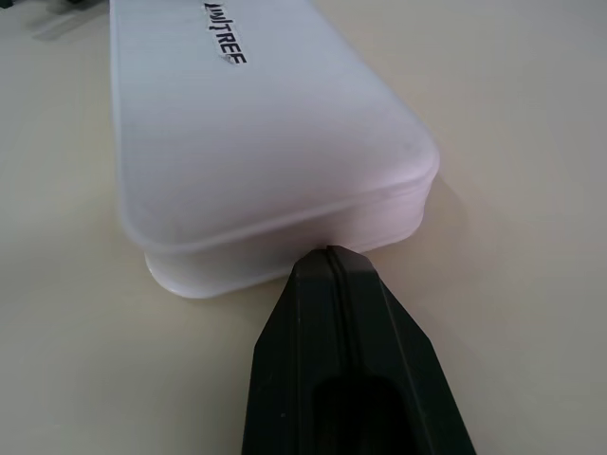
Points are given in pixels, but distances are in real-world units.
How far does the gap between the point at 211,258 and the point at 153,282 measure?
32mm

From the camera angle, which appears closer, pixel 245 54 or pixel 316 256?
pixel 316 256

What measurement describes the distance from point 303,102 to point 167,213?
4.9 cm

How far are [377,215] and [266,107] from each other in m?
0.041

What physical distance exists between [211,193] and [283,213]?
0.016 meters

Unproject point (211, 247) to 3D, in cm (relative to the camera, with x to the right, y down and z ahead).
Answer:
(-1.8, 0.4, 7.7)

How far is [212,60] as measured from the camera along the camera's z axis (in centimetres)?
11.4

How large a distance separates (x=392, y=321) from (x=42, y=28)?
0.898ft

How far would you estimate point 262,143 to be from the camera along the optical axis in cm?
9.1

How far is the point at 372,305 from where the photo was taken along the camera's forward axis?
6.6cm

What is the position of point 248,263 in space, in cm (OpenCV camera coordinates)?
(-1.1, 0.8, 8.6)

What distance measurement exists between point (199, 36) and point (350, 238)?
0.085 meters

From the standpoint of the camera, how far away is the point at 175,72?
0.361ft

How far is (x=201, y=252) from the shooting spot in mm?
77

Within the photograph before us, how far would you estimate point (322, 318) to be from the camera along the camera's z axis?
0.063 metres

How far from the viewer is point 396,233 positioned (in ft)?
0.329

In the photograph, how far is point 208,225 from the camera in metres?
0.076

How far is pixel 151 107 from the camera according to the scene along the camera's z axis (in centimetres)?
10.0

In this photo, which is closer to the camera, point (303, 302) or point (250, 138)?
point (303, 302)

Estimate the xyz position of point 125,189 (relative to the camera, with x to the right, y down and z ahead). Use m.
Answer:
(-0.039, -0.009, 0.084)

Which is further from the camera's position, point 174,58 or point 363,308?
point 174,58
